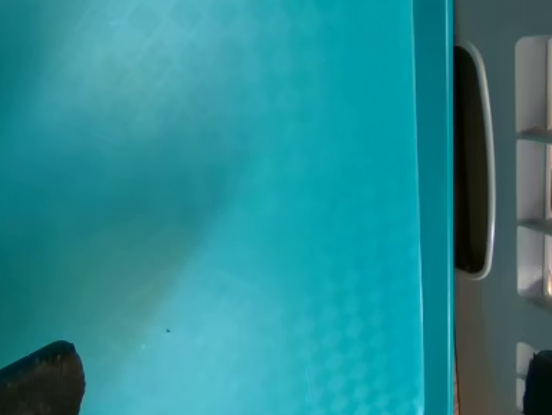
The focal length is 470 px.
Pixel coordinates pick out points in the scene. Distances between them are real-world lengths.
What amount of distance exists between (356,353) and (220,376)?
9.3cm

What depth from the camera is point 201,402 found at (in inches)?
10.45

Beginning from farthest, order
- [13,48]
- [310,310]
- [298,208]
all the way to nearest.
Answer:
[310,310]
[298,208]
[13,48]

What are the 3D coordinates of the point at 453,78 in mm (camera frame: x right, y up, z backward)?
(103, 75, -263)

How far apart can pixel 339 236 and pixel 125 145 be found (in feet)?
0.423

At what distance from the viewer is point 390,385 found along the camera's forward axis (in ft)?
1.077

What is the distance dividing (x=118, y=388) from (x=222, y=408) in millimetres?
63

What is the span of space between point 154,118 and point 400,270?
0.182m

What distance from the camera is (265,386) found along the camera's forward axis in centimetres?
28.2

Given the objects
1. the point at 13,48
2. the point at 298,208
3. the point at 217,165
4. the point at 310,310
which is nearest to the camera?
the point at 13,48

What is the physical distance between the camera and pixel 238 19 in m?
0.214

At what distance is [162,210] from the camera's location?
0.225 meters

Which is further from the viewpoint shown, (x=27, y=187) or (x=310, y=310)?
(x=310, y=310)

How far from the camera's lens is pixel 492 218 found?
274 mm

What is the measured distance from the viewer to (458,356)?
348mm

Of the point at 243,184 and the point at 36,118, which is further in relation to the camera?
the point at 243,184

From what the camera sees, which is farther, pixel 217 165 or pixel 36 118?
pixel 217 165

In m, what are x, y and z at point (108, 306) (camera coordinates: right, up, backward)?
(-0.080, -0.047, -0.228)

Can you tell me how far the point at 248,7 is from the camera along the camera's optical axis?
0.704 feet

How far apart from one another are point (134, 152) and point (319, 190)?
0.328 ft

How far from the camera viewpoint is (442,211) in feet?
0.942

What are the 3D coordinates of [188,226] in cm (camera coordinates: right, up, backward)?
(-4.3, -0.9, -23.3)

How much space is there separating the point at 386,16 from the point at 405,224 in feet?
0.409
